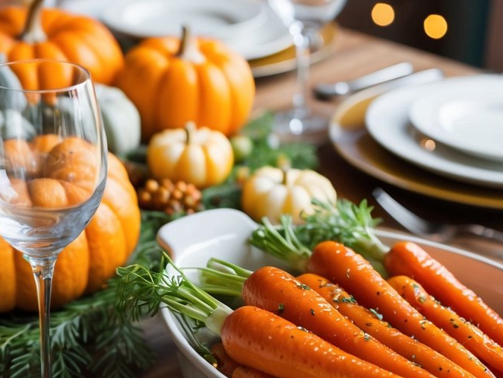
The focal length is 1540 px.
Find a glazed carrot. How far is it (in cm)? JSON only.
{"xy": [352, 375], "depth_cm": 81.4}
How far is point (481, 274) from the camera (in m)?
0.932
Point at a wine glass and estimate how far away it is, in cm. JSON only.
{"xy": [40, 222], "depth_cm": 83.8}
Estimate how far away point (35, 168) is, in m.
0.837
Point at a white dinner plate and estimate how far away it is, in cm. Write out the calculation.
Location: (185, 11)
Edge pixels: (61, 1), (287, 30)
Size in the image = √((287 - 61)² + (30 - 1)²) = 228 px
Real size ≈ 22.2 cm
Depth = focal length · real size / size in the image = 1540 · 22.2 / 228 = 149.9 cm
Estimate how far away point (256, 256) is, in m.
0.977
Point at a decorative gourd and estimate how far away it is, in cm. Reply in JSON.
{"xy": [42, 37], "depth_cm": 125.8}
